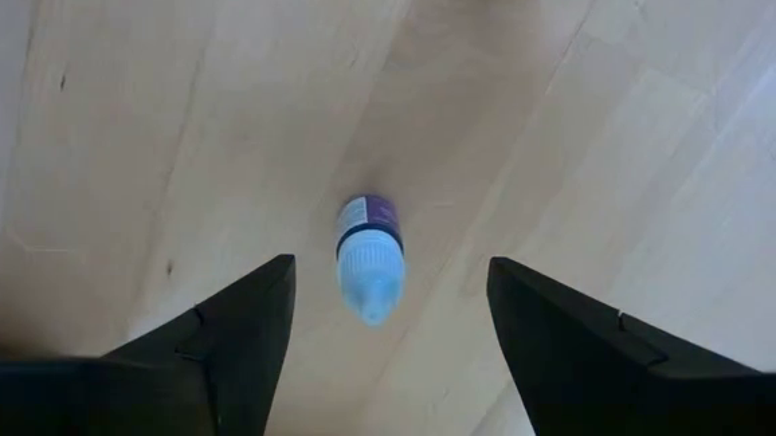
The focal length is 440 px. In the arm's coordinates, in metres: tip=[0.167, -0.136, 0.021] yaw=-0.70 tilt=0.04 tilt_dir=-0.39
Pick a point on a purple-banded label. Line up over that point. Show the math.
Purple-banded label: at (368, 208)
Where the gripper would land: (390, 274)
Offset right in the picture ~ -0.004 m
Offset up in the picture ~ 0.010 m
Picture right, in the arm's axes = (cos(yaw), sin(yaw)) = (cos(-0.70), sin(-0.70)) = (0.765, -0.644)
Picture up, in the arm's axes = (-sin(yaw), cos(yaw)) = (0.644, 0.765)
Move = offset right * picture right + offset up * picture up = -0.004 * (0.765, -0.644) + 0.010 * (0.644, 0.765) = (0.003, 0.010) m
Goal = tip + move = (0.167, -0.136) + (0.003, 0.010) = (0.170, -0.126) m
Length of the move = sqrt(0.003**2 + 0.010**2) = 0.010 m
Lined up to begin with (within 0.02 m)? 0.010 < 0.02, so yes
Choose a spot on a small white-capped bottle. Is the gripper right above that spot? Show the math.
Small white-capped bottle: at (371, 263)
Where the gripper would land: (390, 274)
Offset right in the picture ~ -0.005 m
Offset up in the picture ~ 0.003 m
Picture right, in the arm's axes = (cos(yaw), sin(yaw)) = (cos(-0.70), sin(-0.70)) = (0.765, -0.644)
Picture up, in the arm's axes = (-sin(yaw), cos(yaw)) = (0.644, 0.765)
Move = offset right * picture right + offset up * picture up = -0.005 * (0.765, -0.644) + 0.003 * (0.644, 0.765) = (-0.002, 0.006) m
Goal = tip + move = (0.167, -0.136) + (-0.002, 0.006) = (0.165, -0.130) m
Length of the move = sqrt((-0.002)**2 + 0.006**2) = 0.006 m
Lined up (within 0.02 m)? 0.006 < 0.02, so yes
